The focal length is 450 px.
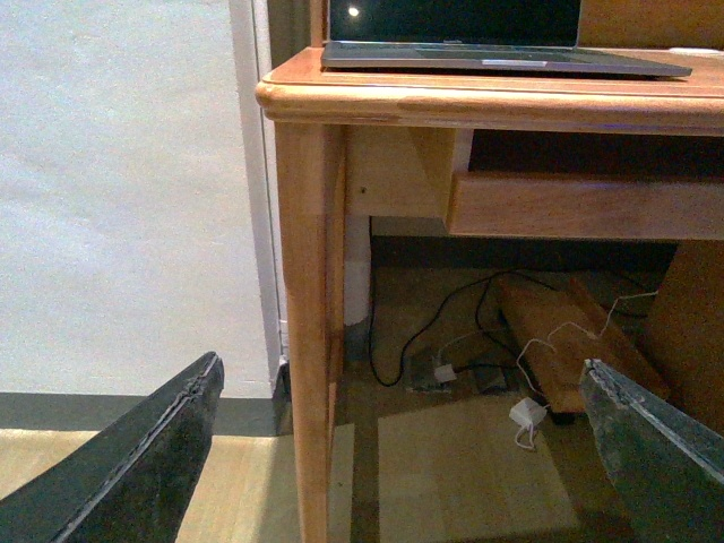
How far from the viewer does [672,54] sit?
2.049 ft

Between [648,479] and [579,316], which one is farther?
[579,316]

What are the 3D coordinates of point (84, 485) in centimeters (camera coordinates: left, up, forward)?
(3.9, -2.9, 6.2)

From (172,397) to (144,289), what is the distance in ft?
2.425

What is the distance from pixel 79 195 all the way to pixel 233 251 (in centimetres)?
23.3

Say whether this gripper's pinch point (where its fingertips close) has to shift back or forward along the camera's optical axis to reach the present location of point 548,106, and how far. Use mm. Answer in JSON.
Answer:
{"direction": "forward", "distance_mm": 198}

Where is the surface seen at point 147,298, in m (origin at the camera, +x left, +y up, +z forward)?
(0.359, -0.034, 0.754)

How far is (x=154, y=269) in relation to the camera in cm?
72.6

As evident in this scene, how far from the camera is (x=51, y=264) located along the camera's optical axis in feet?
2.351

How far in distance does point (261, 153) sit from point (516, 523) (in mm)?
748

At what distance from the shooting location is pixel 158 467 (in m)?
0.074

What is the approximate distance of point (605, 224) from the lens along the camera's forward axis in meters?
0.340

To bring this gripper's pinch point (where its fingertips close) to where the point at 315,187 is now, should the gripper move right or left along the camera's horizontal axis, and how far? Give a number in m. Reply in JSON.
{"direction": "left", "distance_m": 0.045}

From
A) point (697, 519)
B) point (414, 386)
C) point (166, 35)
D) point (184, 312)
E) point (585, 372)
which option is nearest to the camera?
point (697, 519)

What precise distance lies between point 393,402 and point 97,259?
644 mm

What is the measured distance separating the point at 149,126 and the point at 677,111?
1.956ft

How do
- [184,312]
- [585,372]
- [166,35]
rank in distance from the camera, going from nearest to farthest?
[585,372] → [166,35] → [184,312]

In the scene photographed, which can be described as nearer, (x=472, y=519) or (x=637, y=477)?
(x=637, y=477)

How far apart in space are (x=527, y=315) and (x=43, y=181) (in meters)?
1.067

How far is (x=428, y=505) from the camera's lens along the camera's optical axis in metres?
0.804

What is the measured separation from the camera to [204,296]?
0.756 meters

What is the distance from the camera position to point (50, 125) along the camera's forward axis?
60.7 centimetres

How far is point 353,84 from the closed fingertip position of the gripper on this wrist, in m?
0.255

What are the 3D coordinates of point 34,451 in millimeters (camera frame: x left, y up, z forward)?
(636, -338, 870)

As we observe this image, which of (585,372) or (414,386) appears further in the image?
(414,386)

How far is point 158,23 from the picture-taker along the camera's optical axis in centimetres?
54.9

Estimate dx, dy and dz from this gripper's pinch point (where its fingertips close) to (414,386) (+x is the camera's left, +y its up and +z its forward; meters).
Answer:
(-0.114, -0.229, 0.942)
